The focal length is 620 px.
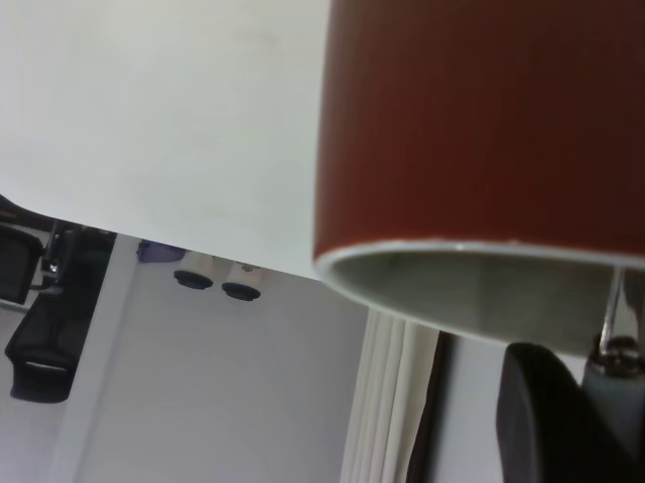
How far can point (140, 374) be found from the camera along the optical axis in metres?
1.47

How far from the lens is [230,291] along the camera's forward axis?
149.6 cm

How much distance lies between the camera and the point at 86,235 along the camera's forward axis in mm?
3070

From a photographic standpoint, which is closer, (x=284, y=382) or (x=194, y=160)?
(x=194, y=160)

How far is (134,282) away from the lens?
1.53m

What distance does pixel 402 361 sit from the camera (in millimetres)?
1267

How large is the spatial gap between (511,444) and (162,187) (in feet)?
1.16

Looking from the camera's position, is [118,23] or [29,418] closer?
[118,23]

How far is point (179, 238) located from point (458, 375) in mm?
769

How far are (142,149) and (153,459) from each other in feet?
4.03

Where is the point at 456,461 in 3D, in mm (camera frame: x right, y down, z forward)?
(219, 369, 1075)

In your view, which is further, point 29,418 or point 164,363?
point 29,418

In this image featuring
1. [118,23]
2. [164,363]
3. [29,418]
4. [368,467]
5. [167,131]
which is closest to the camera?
[118,23]

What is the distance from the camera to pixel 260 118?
289mm

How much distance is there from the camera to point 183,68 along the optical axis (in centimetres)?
25.9

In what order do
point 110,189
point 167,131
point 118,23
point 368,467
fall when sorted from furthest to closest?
point 368,467
point 110,189
point 167,131
point 118,23

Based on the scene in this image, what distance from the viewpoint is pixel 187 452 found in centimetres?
143.9

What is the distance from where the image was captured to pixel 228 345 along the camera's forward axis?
1.51 meters

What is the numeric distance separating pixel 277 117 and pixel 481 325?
16.2 cm

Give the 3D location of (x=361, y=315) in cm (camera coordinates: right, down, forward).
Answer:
(8.1, 17.1, 157.1)

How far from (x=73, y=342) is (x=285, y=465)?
6.043 feet

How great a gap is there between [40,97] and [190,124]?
8.1 cm

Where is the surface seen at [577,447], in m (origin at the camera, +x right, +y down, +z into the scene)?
(0.035, 0.028, 0.088)
